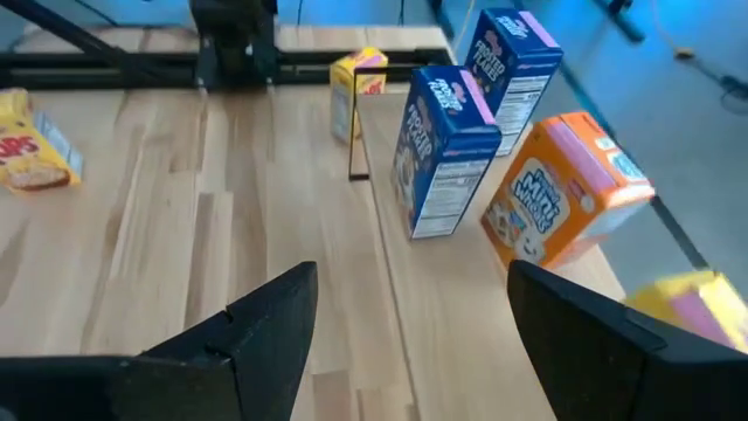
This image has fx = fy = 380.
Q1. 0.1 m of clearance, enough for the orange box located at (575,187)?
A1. Yes.

